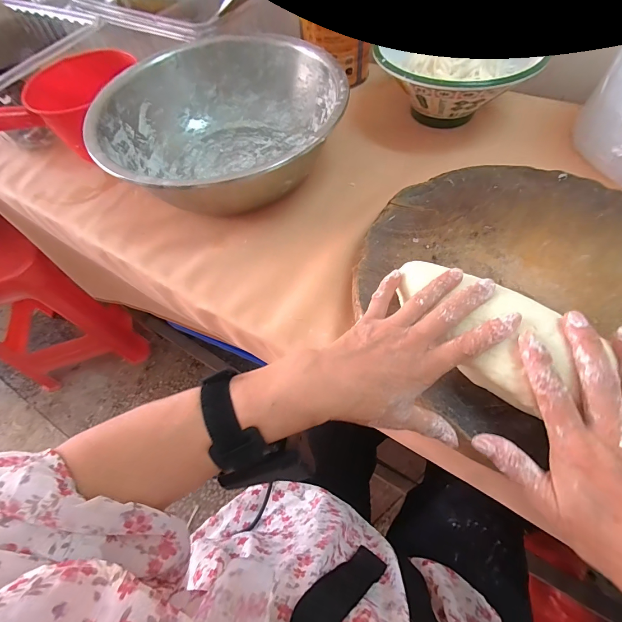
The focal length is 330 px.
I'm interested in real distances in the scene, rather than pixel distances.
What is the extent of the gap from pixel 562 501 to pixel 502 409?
80mm

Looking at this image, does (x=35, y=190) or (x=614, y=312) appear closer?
(x=614, y=312)

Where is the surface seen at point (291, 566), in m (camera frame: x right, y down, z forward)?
(-0.016, 0.211, 0.271)

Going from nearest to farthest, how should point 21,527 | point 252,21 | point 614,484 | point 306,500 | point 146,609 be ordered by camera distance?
point 146,609, point 21,527, point 614,484, point 306,500, point 252,21

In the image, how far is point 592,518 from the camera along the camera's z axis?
19.4cm

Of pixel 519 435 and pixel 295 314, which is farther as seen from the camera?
pixel 295 314

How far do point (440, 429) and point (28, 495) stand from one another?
0.26 meters

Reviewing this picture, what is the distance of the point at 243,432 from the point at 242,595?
0.277 ft

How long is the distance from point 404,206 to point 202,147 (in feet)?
1.22

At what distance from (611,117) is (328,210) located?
14.59 inches

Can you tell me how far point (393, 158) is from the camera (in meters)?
0.51

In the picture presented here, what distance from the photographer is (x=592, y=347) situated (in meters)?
0.22

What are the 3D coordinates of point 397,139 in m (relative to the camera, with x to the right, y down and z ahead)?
(0.139, -0.278, 0.533)

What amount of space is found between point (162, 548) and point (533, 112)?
714 mm

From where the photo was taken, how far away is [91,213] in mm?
490

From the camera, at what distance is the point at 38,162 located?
1.916 feet

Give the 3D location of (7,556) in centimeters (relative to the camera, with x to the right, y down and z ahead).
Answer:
(-13.7, 11.1, 14.8)

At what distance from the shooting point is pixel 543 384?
0.731ft

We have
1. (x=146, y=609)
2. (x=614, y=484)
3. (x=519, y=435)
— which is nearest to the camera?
(x=146, y=609)

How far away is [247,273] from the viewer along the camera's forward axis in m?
0.42

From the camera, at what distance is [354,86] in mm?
611

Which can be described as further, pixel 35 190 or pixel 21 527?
pixel 35 190

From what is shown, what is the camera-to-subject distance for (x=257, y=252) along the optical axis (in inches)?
17.15
